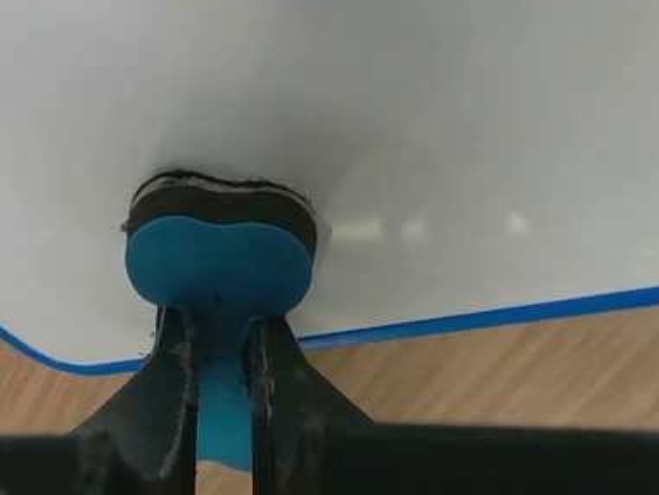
I'd like the distance from the camera to point (115,170). Round it.
It's roughly 0.14 metres from the lens.
Let me know whether the blue eraser located at (218,258) is farther from the camera than 0.2 metres. (Y/N)
N
Tell me the distance from the viewpoint to point (486,9). Round it.
Point (486,9) sits about 0.12 metres away.
Less than 0.07 metres from the camera: is that where point (158,92) is? (Y/N)
N
Along the viewing direction, how far away is point (447,269)? Round it.
Depth: 0.16 metres.
